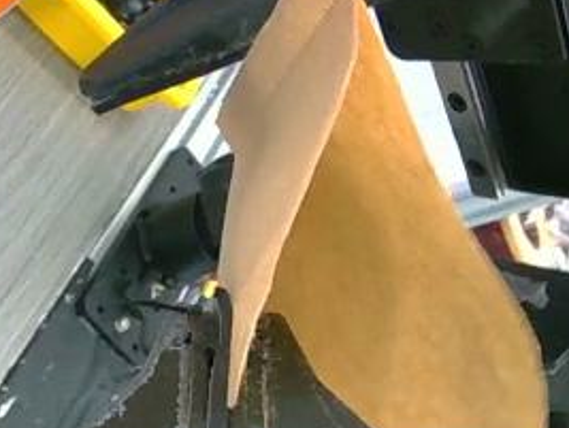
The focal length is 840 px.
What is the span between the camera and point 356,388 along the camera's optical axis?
0.461 ft

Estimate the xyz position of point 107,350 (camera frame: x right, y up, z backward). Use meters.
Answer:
(-0.126, -0.097, -0.589)

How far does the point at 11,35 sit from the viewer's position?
0.600 metres

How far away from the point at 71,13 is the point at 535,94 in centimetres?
46.3

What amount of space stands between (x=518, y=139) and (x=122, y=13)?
492 millimetres

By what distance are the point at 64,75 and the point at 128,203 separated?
4.31 inches

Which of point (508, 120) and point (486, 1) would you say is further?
point (508, 120)

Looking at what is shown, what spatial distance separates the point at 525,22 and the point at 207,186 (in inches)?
16.46

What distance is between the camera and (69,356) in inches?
22.04

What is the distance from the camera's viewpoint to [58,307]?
564mm

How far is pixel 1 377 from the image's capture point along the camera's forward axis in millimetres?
512

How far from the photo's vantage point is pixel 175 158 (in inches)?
27.71

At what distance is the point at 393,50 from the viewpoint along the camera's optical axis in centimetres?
20.6

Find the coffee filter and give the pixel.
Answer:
(376, 235)

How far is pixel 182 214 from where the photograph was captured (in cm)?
61.7

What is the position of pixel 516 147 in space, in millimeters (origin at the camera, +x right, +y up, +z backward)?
(59, 17, -217)
